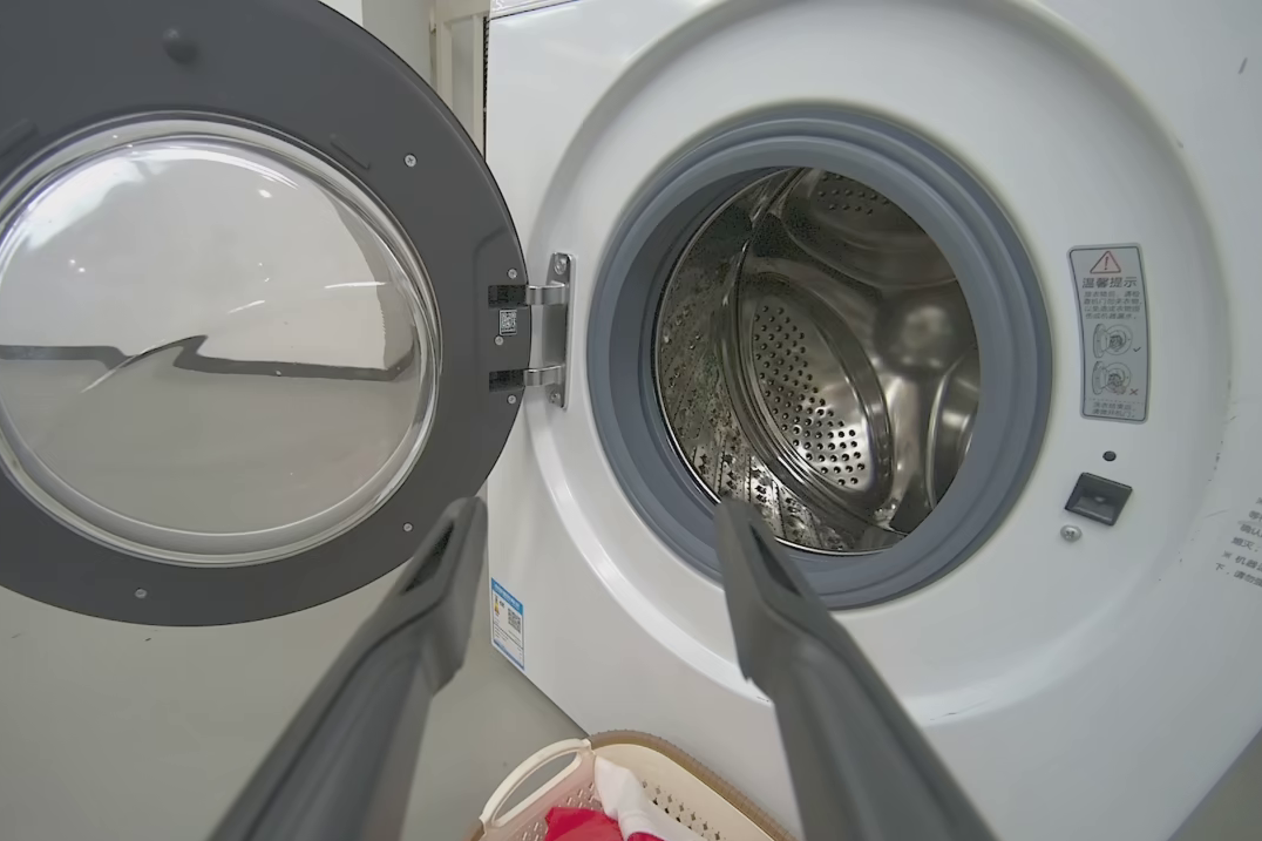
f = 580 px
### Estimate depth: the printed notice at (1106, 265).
25.4 cm

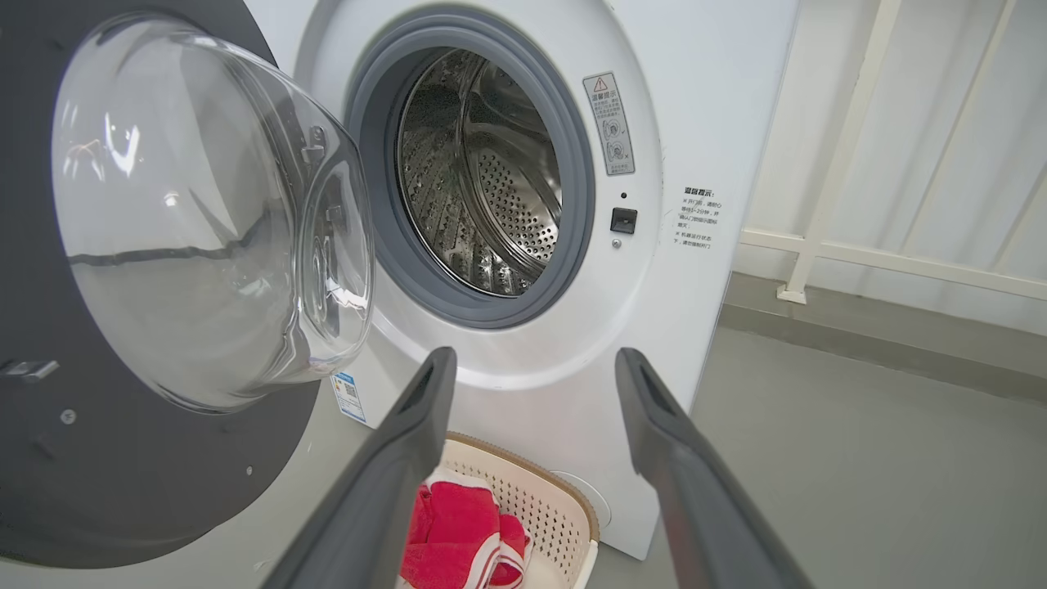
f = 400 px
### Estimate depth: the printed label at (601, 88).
32.7 cm

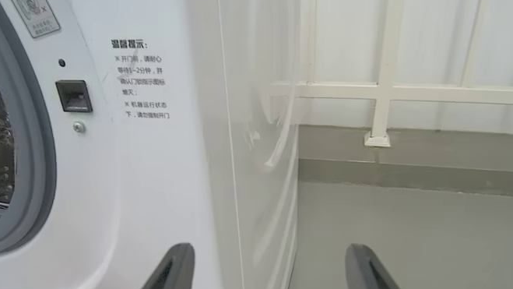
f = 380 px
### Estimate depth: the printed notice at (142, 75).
22.1 cm

